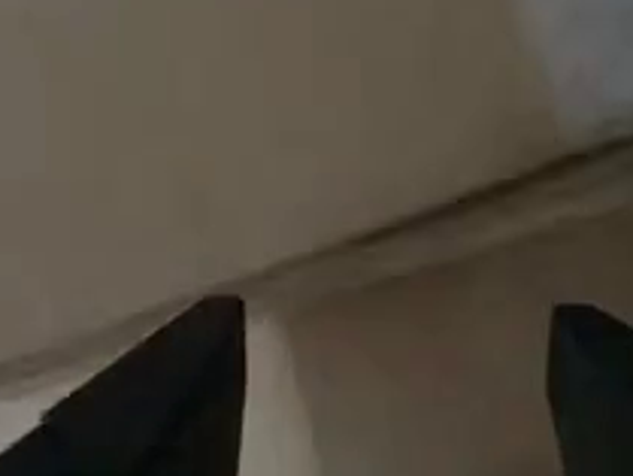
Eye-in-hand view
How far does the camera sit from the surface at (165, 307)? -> Looks like 0.316 m.
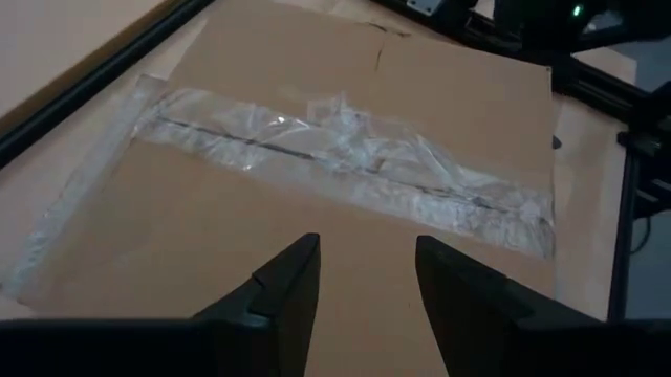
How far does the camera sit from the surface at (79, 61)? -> Looks like 0.464 m.
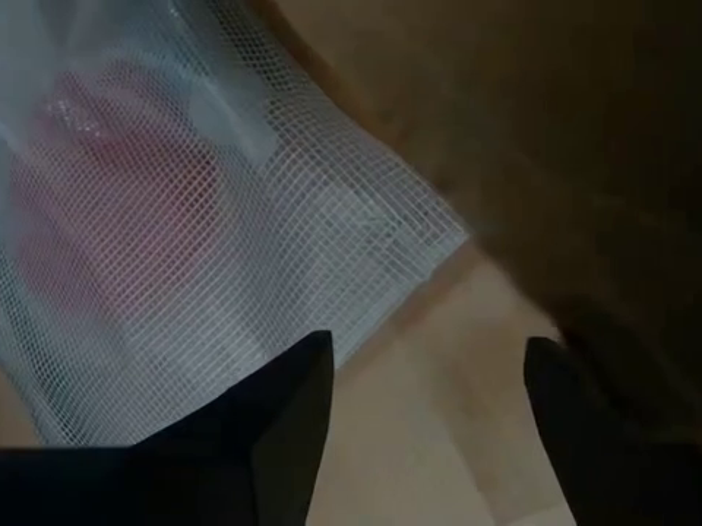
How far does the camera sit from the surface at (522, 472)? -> Looks like 0.151 m.
